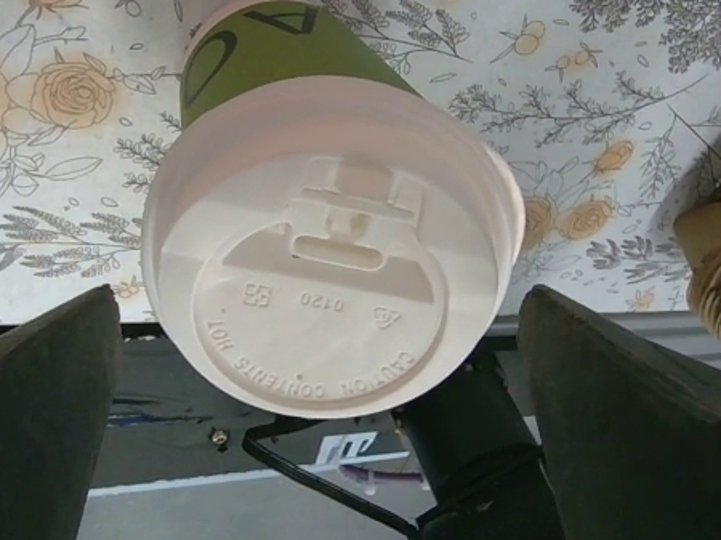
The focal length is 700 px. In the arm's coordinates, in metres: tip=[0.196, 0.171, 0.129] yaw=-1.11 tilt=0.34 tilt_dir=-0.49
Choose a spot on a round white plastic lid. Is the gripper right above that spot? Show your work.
Round white plastic lid: at (332, 225)
Where the gripper would land: (221, 48)
Error right in the picture ≈ 0.001 m
Error up in the picture ≈ 0.027 m, ignoring height (the point only appears below the landing spot because of the viewpoint)
Picture right, in the arm's axes = (cos(yaw), sin(yaw)) = (cos(-1.11), sin(-1.11)) = (0.445, -0.896)
Picture up, in the arm's axes = (-sin(yaw), cos(yaw)) = (0.896, 0.445)
Move = error right × picture right + error up × picture up = 0.001 × (0.445, -0.896) + 0.027 × (0.896, 0.445) = (0.025, 0.011) m
New position = tip + move = (0.196, 0.171) + (0.025, 0.011) = (0.221, 0.182) m
Length of the move = √(0.025² + 0.011²) = 0.027 m
Lined up (within 0.02 m)? 0.027 ≥ 0.02, so no
